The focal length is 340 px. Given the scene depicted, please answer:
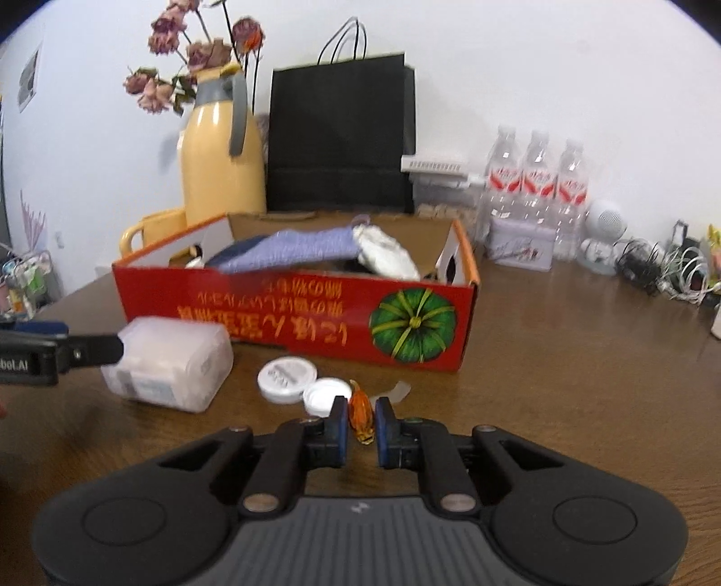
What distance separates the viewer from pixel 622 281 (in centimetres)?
45.7

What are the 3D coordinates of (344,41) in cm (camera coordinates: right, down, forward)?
(-3.3, -56.2, 48.6)

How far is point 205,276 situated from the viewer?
0.781ft

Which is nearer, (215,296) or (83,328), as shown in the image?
(215,296)

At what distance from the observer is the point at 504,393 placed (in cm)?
22.0

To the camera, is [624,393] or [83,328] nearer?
[624,393]

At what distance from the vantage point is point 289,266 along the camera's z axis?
0.734 feet

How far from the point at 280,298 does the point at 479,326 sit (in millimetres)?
185

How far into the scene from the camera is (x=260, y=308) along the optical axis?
0.243m

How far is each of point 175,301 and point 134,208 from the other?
875 mm

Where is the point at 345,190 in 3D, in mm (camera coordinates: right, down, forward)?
(-27, -225, 531)

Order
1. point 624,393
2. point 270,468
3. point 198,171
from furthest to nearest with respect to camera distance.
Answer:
1. point 198,171
2. point 624,393
3. point 270,468

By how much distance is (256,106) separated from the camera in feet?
1.964

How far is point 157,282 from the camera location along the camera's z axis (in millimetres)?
252

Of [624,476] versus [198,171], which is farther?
[198,171]

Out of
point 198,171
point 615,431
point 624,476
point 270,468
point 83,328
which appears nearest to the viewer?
point 270,468

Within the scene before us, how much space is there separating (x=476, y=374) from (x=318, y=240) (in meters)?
0.158

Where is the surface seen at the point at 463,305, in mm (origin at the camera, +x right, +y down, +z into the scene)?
(66, -12, 211)

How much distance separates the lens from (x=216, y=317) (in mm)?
258

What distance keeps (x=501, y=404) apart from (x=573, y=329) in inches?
6.49

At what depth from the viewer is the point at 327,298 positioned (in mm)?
227

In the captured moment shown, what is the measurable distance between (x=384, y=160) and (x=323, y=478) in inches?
18.56

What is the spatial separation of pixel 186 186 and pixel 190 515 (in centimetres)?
53.7
